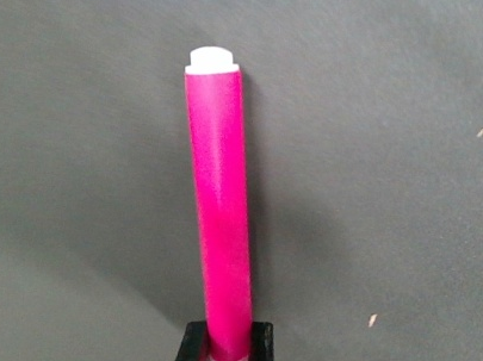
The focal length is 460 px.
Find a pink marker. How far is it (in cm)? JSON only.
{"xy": [212, 76], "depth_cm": 11.6}
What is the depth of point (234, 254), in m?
0.133
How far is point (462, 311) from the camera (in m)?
0.150
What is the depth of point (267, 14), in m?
0.134
